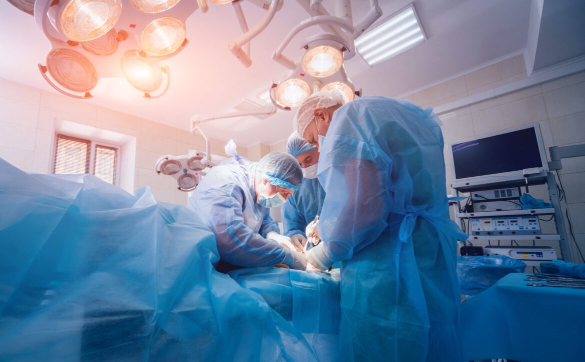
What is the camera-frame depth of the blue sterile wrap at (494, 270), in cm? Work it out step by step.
Edges: (456, 271), (525, 269)
True span across the view ≈ 32.9 cm
Apparent span = √((525 − 456)² + (271 − 269)²) = 69 px
Focal length ≈ 270 px
Distance from the camera = focal length × true span ÷ apparent span = 270 × 32.9 ÷ 69 = 128.7 cm
